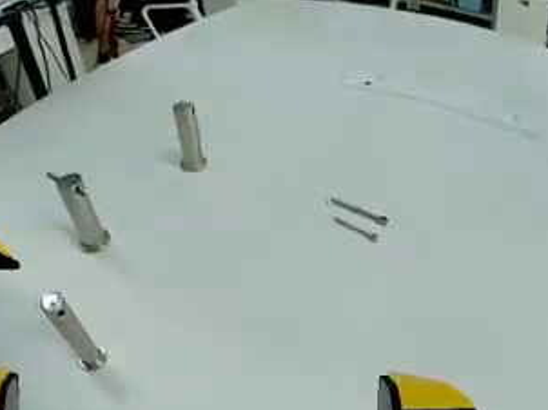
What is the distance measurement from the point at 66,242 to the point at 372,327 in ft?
0.80

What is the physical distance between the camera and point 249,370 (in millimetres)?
203

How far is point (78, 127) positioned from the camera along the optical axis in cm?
44.1

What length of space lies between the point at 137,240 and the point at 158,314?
0.248 feet

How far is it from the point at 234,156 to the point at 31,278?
21.7cm

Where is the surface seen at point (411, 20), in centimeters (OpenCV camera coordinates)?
(35.4, -43.1, 81.4)

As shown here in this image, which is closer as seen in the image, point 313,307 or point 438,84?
point 313,307

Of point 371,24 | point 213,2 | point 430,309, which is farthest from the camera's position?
point 213,2

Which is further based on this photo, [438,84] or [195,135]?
[438,84]

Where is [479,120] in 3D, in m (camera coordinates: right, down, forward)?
(0.266, -0.102, 0.428)

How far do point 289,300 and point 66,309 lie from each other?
0.14m

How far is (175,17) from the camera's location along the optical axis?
2043 millimetres

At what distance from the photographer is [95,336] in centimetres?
21.5

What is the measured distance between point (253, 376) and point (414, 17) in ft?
3.10

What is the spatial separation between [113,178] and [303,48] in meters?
0.43

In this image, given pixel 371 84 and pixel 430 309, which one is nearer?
pixel 430 309

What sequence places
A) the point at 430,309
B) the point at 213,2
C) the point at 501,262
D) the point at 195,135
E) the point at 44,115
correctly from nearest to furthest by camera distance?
the point at 430,309 → the point at 501,262 → the point at 195,135 → the point at 44,115 → the point at 213,2

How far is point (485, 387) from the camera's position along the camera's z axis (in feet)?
0.61

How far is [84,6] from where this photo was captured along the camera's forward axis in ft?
7.68

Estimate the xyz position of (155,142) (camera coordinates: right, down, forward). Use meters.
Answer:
(-0.127, -0.069, 0.400)

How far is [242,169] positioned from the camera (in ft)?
1.16

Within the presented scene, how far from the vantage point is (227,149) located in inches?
14.97

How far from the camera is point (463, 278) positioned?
251mm
